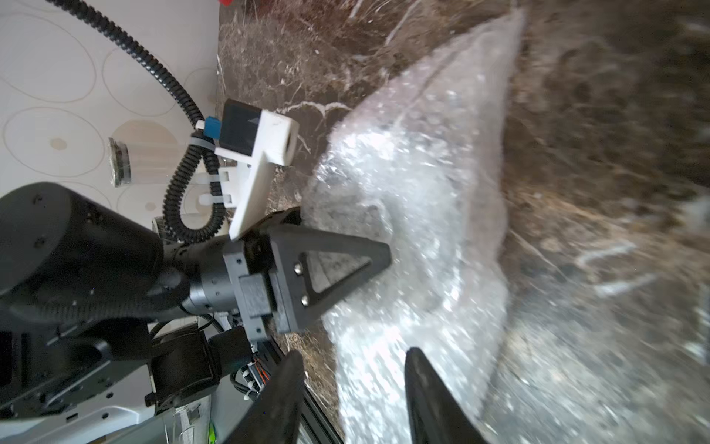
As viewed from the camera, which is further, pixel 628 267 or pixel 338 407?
pixel 338 407

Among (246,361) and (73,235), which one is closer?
(73,235)

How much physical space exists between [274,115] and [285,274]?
0.098m

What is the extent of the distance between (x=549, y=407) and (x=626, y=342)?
5.9 cm

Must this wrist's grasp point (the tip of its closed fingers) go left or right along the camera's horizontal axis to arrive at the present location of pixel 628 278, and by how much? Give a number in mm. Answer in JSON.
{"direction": "right", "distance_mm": 139}

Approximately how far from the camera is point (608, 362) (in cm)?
13.4

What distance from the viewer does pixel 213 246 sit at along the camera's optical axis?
18.6cm

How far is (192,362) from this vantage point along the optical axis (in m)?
0.350

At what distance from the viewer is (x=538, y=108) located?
0.471ft

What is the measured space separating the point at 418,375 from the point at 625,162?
0.468 feet

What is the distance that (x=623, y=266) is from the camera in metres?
0.127

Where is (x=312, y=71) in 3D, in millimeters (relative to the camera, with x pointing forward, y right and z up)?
(272, -45, 153)

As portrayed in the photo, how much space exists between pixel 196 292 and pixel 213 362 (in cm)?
26.8

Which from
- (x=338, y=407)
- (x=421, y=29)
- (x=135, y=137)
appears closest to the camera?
(x=421, y=29)

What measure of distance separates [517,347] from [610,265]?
0.230 ft

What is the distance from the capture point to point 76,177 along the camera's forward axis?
1.403ft

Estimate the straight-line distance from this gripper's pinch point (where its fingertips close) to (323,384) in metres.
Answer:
0.269

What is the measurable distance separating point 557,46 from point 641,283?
0.123 m

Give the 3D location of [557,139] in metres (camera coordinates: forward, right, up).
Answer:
(0.139, 0.115, 0.043)

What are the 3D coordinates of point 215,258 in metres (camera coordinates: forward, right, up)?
(0.181, -0.101, -0.025)

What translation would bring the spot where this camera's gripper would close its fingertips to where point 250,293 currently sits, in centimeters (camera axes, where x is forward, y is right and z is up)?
(6.0, -6.5, 0.8)

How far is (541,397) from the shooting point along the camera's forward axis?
156mm

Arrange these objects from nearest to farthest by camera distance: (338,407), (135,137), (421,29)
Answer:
(421,29), (338,407), (135,137)

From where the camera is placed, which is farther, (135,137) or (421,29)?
(135,137)

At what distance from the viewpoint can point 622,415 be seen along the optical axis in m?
0.132

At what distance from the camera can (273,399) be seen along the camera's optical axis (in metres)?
0.069

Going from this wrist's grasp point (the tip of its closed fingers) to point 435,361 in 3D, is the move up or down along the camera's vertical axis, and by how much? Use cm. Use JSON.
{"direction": "down", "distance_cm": 5.2}
